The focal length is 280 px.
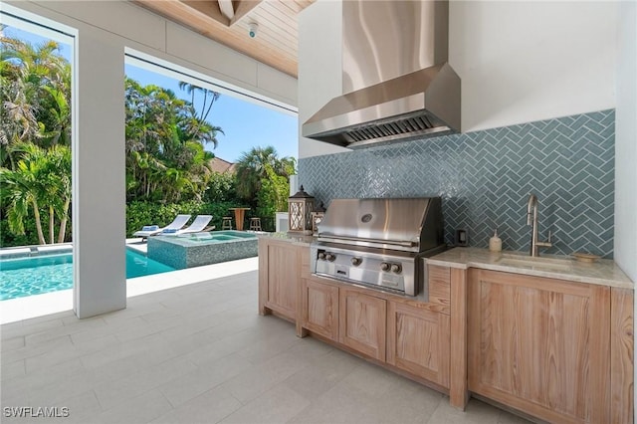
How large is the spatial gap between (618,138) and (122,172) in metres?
4.36

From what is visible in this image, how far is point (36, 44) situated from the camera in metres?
7.93

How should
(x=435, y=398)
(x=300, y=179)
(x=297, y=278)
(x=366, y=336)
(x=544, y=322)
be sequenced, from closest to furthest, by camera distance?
(x=544, y=322)
(x=435, y=398)
(x=366, y=336)
(x=297, y=278)
(x=300, y=179)

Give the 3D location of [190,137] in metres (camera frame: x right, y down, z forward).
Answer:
(-5.89, -3.41, 12.80)

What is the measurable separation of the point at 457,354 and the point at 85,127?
393 cm

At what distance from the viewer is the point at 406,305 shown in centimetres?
186

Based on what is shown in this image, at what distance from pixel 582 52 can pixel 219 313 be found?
3787 millimetres

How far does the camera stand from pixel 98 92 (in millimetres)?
3014

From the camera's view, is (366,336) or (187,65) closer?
(366,336)

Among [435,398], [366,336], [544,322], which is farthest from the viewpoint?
[366,336]

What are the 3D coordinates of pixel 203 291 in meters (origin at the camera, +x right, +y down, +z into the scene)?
(-1.60, 1.10, 3.87)

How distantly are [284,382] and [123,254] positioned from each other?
2.52 metres

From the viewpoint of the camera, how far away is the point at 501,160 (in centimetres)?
212

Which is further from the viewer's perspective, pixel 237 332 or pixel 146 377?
pixel 237 332

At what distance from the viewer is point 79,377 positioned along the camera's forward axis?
192 cm

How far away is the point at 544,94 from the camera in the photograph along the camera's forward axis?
6.42 feet

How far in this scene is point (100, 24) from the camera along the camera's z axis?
3.02 m

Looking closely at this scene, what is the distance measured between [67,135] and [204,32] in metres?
7.35

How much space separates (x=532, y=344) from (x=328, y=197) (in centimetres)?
223

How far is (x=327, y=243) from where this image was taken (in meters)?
2.29

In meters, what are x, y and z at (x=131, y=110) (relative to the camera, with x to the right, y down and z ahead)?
(-7.12, -3.85, 10.61)

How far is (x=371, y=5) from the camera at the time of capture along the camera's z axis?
253cm
